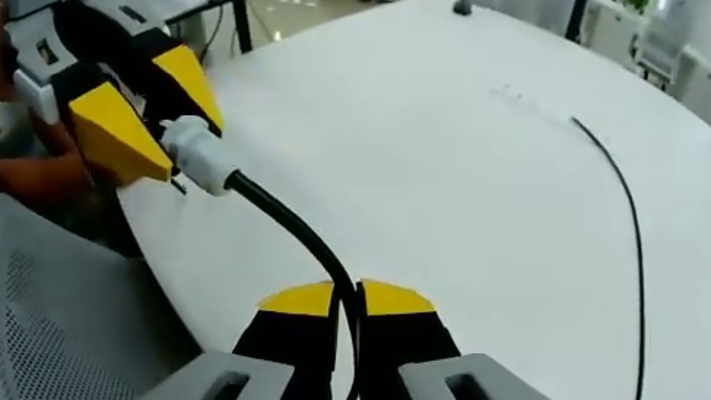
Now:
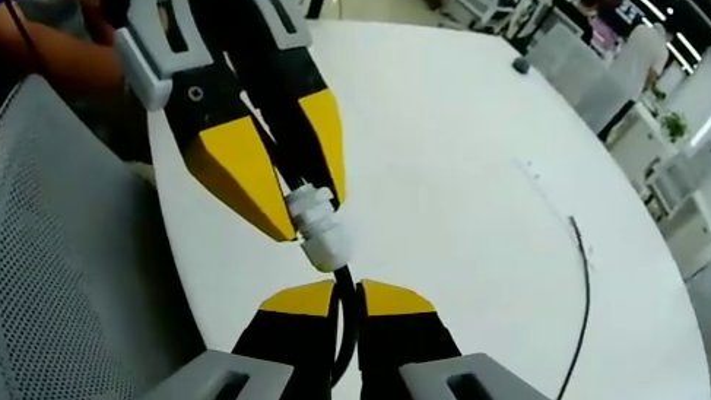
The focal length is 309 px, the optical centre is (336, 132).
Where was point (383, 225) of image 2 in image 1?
[375, 207]
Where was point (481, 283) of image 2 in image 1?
[505, 221]
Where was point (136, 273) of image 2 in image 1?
[152, 345]
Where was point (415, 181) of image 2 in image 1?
[393, 153]
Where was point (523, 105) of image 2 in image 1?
[478, 41]
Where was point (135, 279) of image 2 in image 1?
[152, 351]
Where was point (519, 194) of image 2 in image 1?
[507, 120]
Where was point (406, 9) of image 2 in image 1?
[339, 11]
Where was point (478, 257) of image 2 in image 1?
[490, 197]
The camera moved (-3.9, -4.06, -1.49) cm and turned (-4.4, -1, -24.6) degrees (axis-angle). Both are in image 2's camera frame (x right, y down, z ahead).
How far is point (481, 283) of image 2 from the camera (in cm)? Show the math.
Match in image 1: (505, 221)
Lens distortion: too large to triangulate
Depth by eye ≈ 32.1 cm
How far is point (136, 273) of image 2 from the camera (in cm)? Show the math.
Match in image 1: (152, 345)
Lens distortion: too large to triangulate
Depth by eye ≈ 22.1 cm
